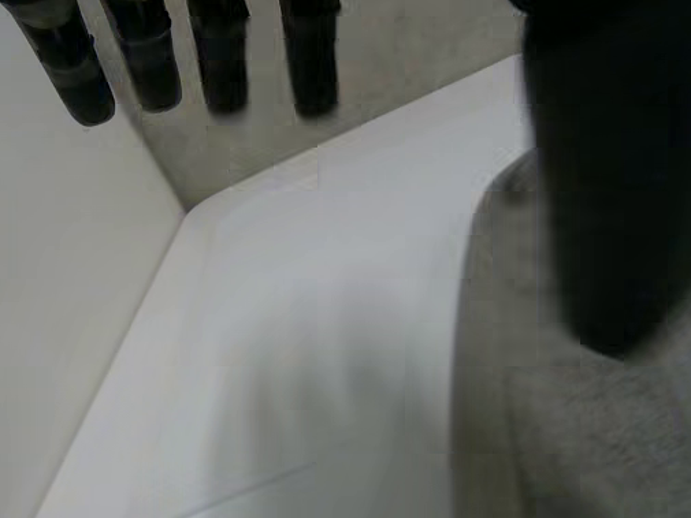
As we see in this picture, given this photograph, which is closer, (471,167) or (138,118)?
(471,167)

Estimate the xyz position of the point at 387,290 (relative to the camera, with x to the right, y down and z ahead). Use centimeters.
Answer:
(2.7, 2.1, 35.5)

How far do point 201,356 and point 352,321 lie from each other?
0.113 meters

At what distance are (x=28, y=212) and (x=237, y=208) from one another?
0.738 ft

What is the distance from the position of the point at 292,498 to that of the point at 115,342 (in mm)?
263

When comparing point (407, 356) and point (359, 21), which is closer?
point (407, 356)

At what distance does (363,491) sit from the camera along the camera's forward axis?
0.247 m

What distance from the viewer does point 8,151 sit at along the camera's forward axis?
42.2 cm

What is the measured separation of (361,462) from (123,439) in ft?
0.547

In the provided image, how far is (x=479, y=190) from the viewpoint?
411 millimetres

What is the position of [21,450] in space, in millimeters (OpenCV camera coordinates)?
(-204, 121, 325)

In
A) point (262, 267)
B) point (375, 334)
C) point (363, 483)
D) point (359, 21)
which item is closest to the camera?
point (363, 483)

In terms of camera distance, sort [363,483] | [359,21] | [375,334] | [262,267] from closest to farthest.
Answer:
[363,483] < [375,334] < [262,267] < [359,21]

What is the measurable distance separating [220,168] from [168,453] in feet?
1.527

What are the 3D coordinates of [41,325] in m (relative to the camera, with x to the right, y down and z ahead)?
(-0.223, 0.049, 0.382)

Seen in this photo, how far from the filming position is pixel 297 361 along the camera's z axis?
1.078 feet

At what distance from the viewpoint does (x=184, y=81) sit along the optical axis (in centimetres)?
65.5

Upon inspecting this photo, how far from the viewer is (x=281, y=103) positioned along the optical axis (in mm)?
676

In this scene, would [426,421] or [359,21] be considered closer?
[426,421]

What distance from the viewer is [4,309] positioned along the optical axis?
1.168ft

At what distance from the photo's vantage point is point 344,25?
64.3cm

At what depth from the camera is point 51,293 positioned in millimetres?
404

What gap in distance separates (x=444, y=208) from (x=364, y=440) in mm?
202
